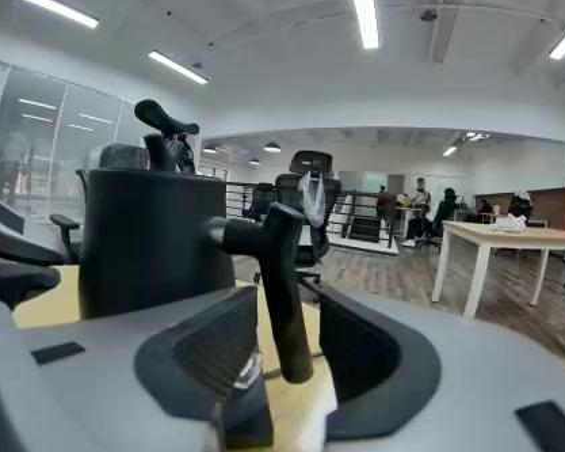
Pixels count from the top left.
Prompt: I want to know how far the point at column 254, row 167 is from the camera.
(a) 6.2 m
(b) 18.3 m
(c) 8.9 m
(d) 12.7 m
Response: (a)

Prompt: Need depth of the point at column 255, row 2 from the camera.
(a) 2.1 m
(b) 3.2 m
Response: (a)

Prompt: how far is the point at column 363, row 63 from the point at column 384, row 178 in real life
(a) 3.3 m
(b) 1.5 m
Response: (a)

